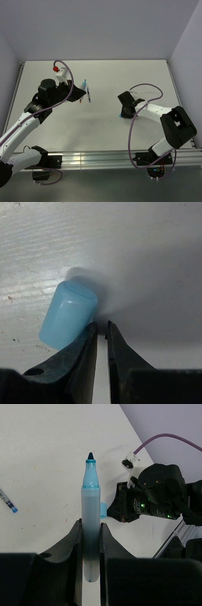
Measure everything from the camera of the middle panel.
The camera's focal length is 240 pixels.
The real-world width of the light blue cap seen at [69, 314] is close to 2 cm.
In real life, the light blue cap seen at [69, 314] is about 4 cm long.
From the lens, the light blue cap seen at [69, 314] is about 13 cm away.
